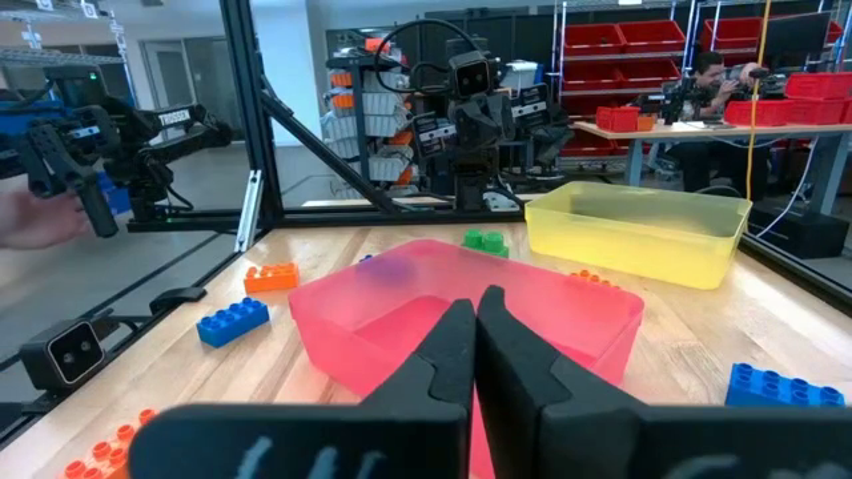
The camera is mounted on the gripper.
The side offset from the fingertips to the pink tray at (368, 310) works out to 7 cm to the left.
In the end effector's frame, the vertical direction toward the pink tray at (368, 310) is down.
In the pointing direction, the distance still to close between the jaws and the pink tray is 30 cm.
